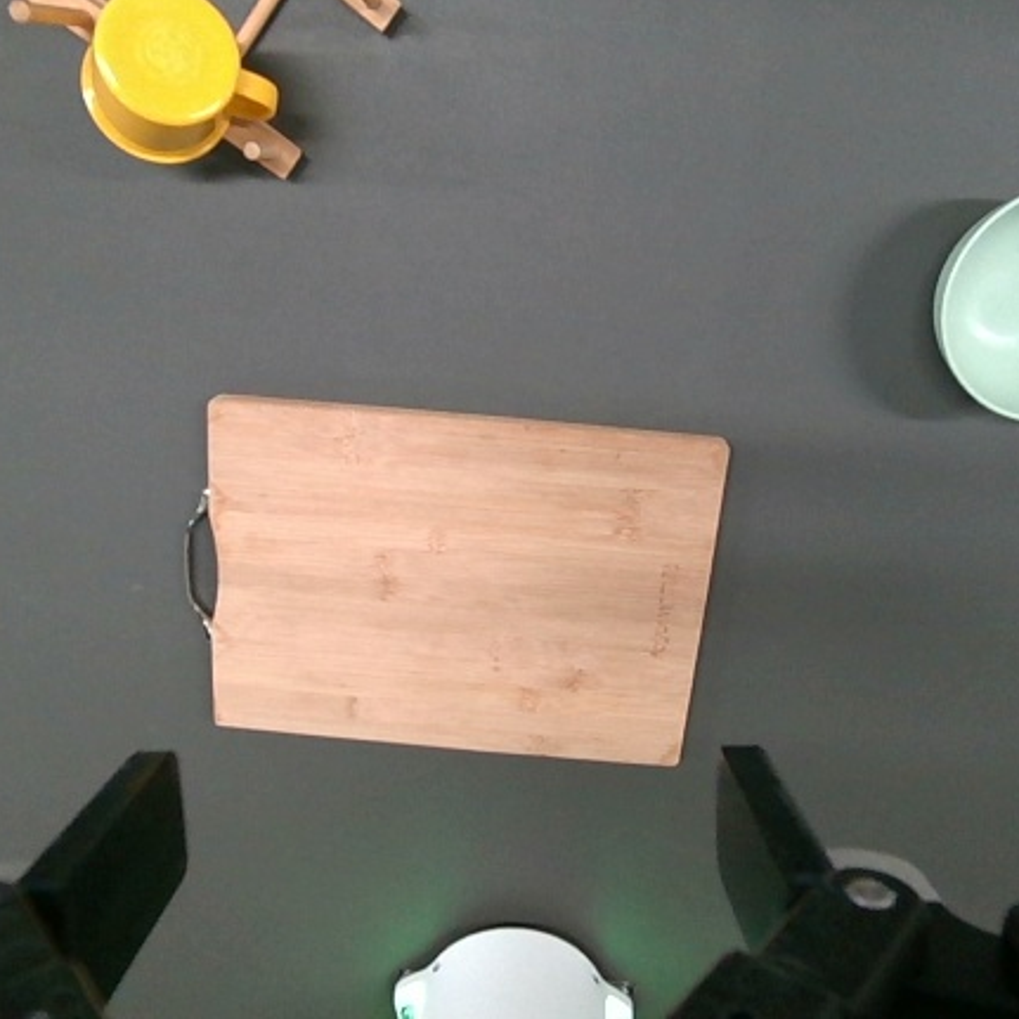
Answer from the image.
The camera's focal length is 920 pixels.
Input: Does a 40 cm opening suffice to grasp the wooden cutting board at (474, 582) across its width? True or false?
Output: true
